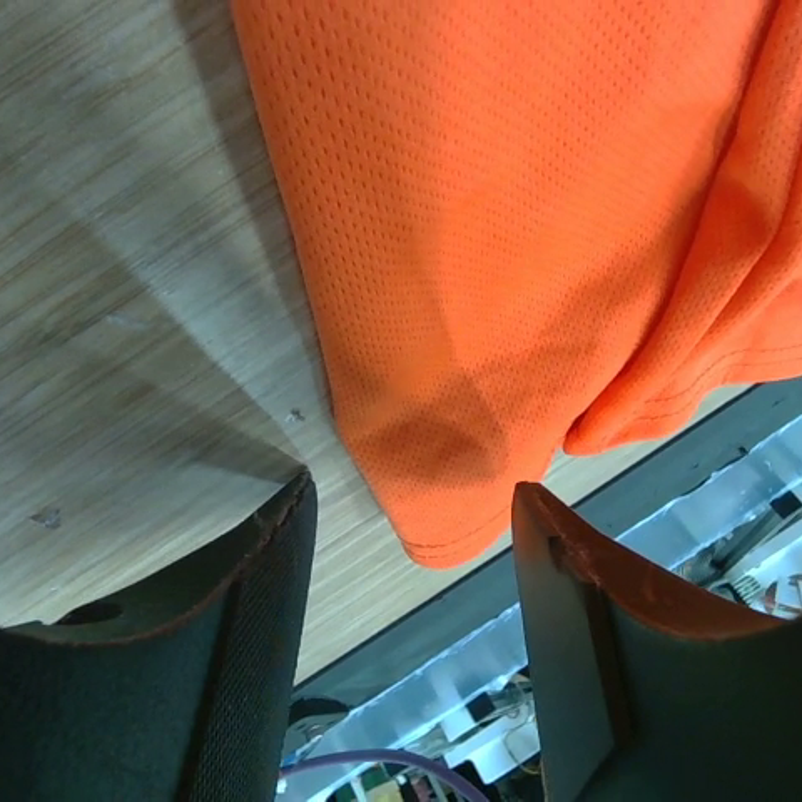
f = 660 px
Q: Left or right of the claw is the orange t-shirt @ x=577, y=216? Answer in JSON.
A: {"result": "right"}
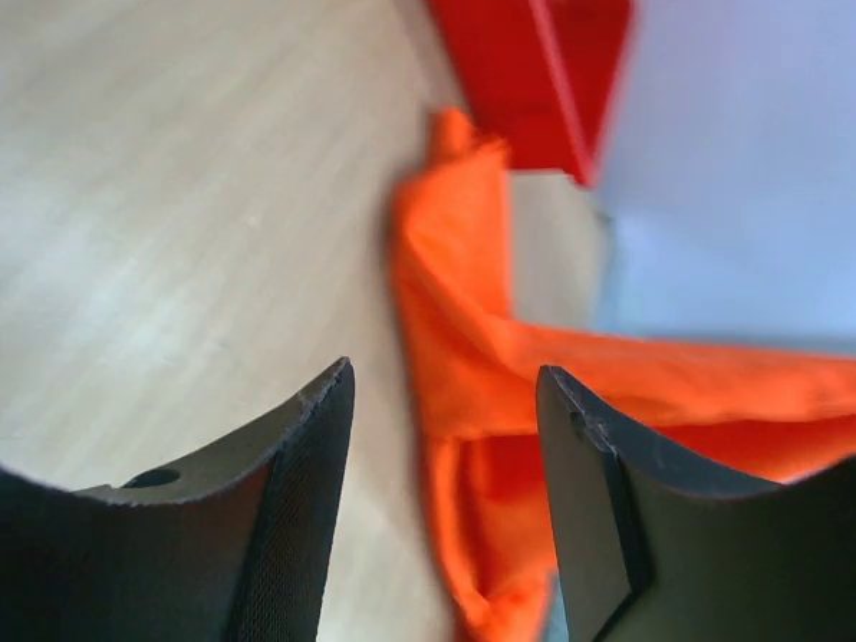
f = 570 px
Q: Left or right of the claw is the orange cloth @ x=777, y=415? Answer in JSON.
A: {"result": "right"}
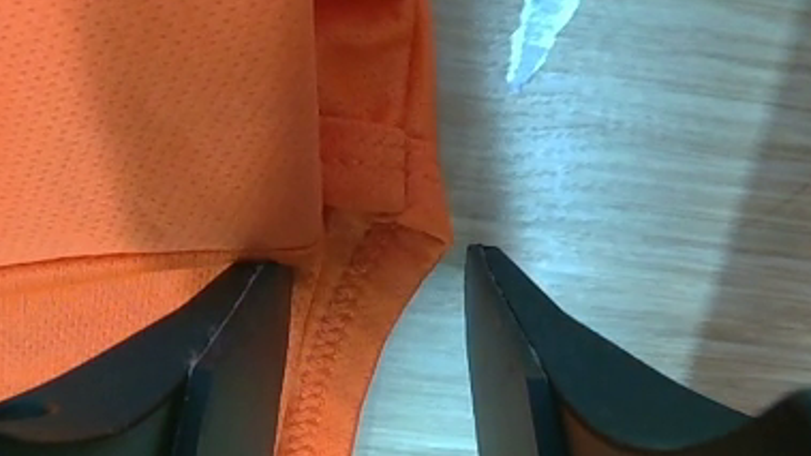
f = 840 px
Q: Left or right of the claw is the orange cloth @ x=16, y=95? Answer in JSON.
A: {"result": "left"}
